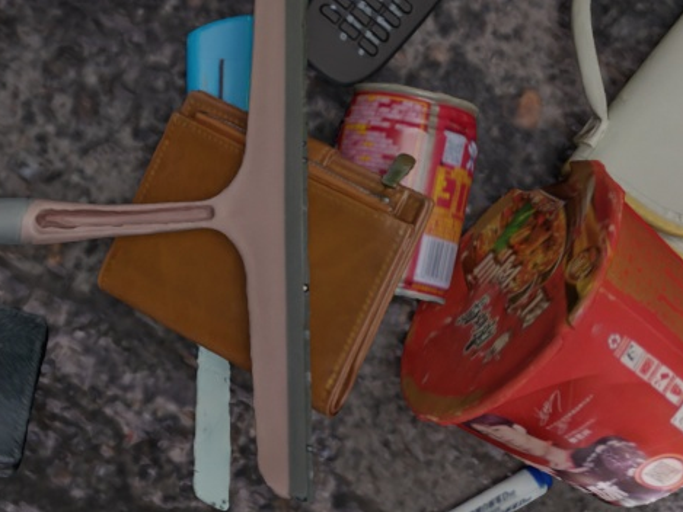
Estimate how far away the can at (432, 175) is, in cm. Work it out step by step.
Opposite edges: (407, 86), (407, 298)
Physical span parallel to the image plane ≈ 9.9 cm
Span in pixels = 298 − 86 = 212 px
Focal length ≈ 1340 px
Distance from the camera = focal length × physical span / span in pixels = 1340 × 9.9 / 212 = 62.6 cm
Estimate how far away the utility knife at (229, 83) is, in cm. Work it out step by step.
Opposite edges: (219, 20), (216, 508)
Physical span parallel to the image plane ≈ 23.4 cm
Span in pixels = √((219 − 216)² + (508 − 20)²) = 488 px
Distance from the camera = focal length × physical span / span in pixels = 1340 × 23.4 / 488 = 64.3 cm
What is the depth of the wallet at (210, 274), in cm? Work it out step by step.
Opposite edges: (138, 185), (391, 302)
Physical span parallel to the image plane ≈ 12.5 cm
Span in pixels = √((391 − 138)² + (302 − 185)²) = 279 px
Distance from the camera = focal length × physical span / span in pixels = 1340 × 12.5 / 279 = 60.0 cm
